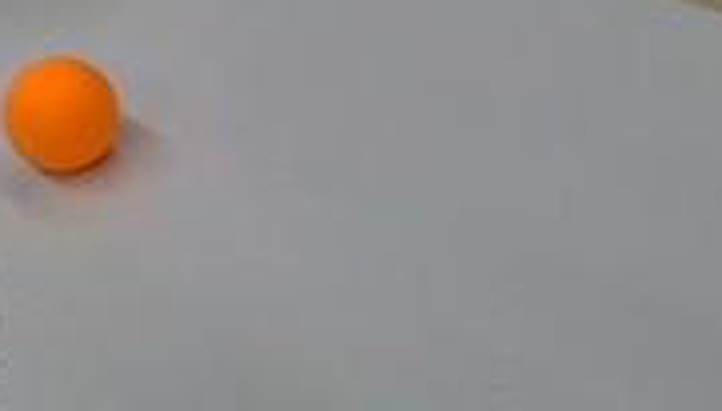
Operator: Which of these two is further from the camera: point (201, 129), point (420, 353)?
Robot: point (201, 129)
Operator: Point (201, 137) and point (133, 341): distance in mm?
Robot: 95 millimeters
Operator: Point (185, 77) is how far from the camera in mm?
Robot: 348 millimeters
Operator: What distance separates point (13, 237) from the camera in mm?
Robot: 280 millimeters
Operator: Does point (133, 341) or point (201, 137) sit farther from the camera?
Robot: point (201, 137)
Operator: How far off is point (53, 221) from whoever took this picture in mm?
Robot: 286 millimeters
